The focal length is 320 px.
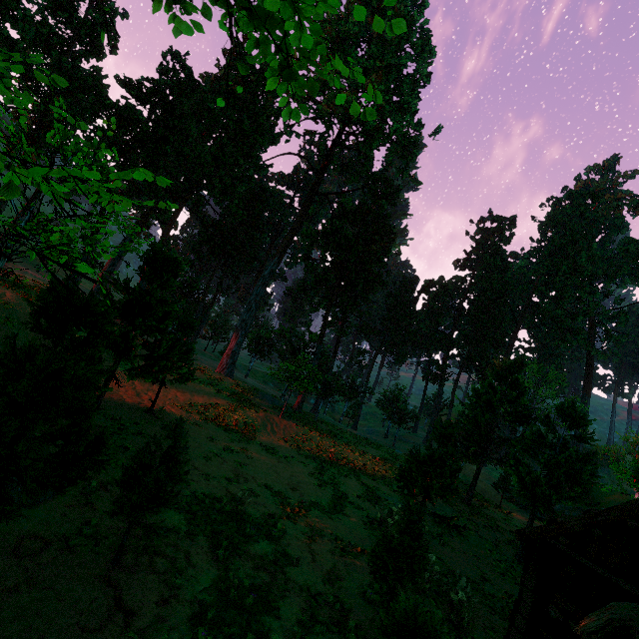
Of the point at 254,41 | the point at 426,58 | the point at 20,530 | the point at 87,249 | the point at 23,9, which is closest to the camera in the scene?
the point at 254,41

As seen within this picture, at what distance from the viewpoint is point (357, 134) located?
3575cm

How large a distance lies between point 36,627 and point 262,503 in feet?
27.8

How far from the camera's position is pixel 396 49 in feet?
117

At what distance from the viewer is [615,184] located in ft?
176

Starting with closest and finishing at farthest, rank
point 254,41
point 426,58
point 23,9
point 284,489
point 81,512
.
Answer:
1. point 254,41
2. point 81,512
3. point 284,489
4. point 23,9
5. point 426,58

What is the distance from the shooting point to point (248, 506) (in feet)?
42.7

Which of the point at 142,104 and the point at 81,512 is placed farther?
the point at 142,104

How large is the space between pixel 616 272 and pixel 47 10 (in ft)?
241

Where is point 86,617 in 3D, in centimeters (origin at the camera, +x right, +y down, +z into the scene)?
(-472, 603, 647)

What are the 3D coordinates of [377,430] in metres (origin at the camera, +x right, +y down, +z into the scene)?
(8.69, 16.56, 47.53)

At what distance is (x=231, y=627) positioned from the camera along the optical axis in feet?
24.5

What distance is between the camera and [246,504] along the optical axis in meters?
13.1

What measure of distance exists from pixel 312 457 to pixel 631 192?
65.9 m

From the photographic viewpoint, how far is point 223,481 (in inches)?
557

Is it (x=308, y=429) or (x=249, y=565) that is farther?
(x=308, y=429)

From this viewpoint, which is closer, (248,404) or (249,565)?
(249,565)

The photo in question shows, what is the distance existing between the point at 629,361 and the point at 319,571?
83583mm

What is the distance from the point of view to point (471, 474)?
119 feet

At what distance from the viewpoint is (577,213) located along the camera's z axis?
147 ft

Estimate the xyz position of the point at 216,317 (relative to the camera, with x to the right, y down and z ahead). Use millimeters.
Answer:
(-15788, -381, 48812)

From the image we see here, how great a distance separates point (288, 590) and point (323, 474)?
10.7 metres

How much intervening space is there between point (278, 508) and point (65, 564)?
7995 millimetres
